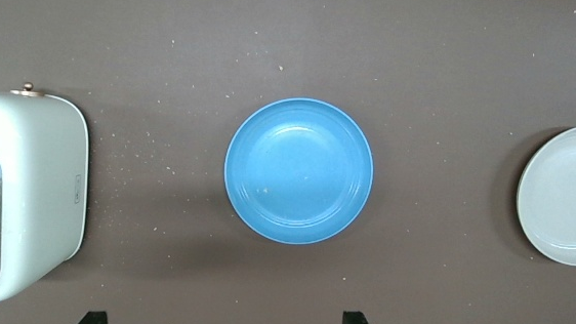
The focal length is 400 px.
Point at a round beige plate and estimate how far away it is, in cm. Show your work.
Position in the image: (556, 196)
Edges: (546, 144), (546, 255)
Size in pixels = 255 - 144 = 111 px
Physical size ~ 15.8 cm
Depth = focal length * physical size / size in pixels = 400 * 15.8 / 111 = 56.9 cm
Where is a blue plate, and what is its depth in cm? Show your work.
Position in the image: (299, 171)
Edges: (246, 224), (350, 119)
Size in pixels = sqrt((350 - 246)**2 + (224 - 119)**2) = 148 px
Physical size ~ 19.8 cm
Depth = focal length * physical size / size in pixels = 400 * 19.8 / 148 = 53.5 cm
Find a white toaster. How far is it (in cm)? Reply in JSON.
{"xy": [34, 175], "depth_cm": 41.1}
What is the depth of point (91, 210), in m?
0.565
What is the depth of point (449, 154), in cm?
55.3
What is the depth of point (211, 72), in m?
0.538
